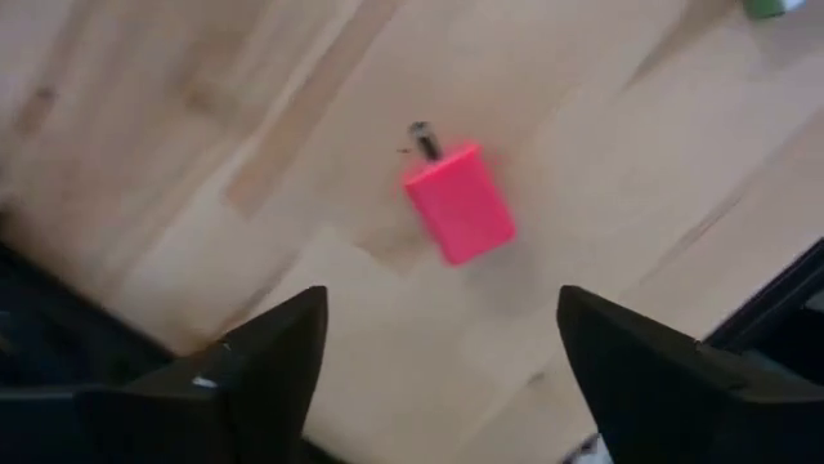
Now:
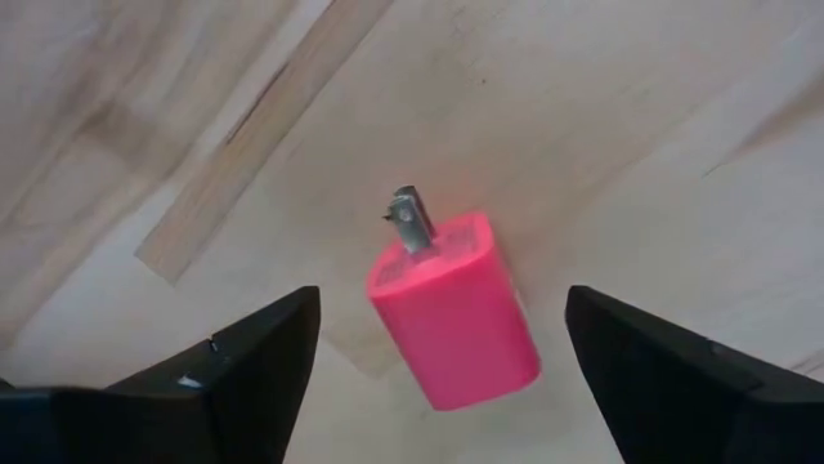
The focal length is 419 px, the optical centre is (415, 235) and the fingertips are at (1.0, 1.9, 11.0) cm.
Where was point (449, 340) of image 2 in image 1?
[460, 210]
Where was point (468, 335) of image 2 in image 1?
[471, 205]
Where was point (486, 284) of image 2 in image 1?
[480, 168]
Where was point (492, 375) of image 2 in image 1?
[488, 231]
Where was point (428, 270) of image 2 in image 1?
[442, 165]
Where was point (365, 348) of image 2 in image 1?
[394, 253]
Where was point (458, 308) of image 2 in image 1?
[464, 186]
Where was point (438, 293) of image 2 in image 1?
[451, 177]
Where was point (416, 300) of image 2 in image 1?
[436, 182]
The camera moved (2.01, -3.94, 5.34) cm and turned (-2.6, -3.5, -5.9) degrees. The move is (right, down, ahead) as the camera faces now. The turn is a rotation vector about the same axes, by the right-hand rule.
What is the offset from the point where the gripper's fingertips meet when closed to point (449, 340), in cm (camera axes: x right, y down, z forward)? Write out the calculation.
Same point in image 1: (460, 210)
Lens distortion: small
Without the rotation = (460, 210) rotated by (2.6, 3.5, 5.9) degrees = (490, 197)
Disparity in y = 197 - 340 = -143 px
Pixels from centre = 197 - 235 = -38 px
Depth = (focal length * move down - pixels from centre * move ahead) / disparity = (419 * (-3.94) - (-38) * 5.34) / (-143) = (-1650.86 - (-202.92)) / (-143) = -1447.94 / (-143) = 10.1 cm
Right of the camera = (x - centre x) * depth / focal length = (449 - 415) * 10.1 / 419 = 0.8 cm
Down from the camera = (y - centre y) * depth / focal length = (340 - 235) * 10.1 / 419 = 2.5 cm
Offset = (right, down, depth) - fingertips = (0.8, 2.5, 10.1) - (1.0, 1.9, 11.0) = (-0.2, 0.6, -0.9) cm
Between the fingers? yes
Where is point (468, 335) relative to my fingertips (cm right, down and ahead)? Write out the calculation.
Same point in image 1: (471, 205)
Lens distortion: small
Without the rotation = (471, 205) rotated by (2.6, 3.5, 5.9) degrees = (501, 193)
Disparity in y = 193 - 335 = -142 px
Pixels from centre = 193 - 235 = -42 px
Depth = (focal length * move down - pixels from centre * move ahead) / disparity = (419 * (-3.94) - (-42) * 5.34) / (-142) = (-1650.86 - (-224.28)) / (-142) = -1426.58 / (-142) = 10.0 cm
Right of the camera = (x - centre x) * depth / focal length = (468 - 415) * 10.0 / 419 = 1.3 cm
Down from the camera = (y - centre y) * depth / focal length = (335 - 235) * 10.0 / 419 = 2.4 cm
Offset = (right, down, depth) - fingertips = (1.3, 2.4, 10.0) - (1.0, 1.9, 11.0) = (0.3, 0.5, -1.0) cm
Between the fingers? yes
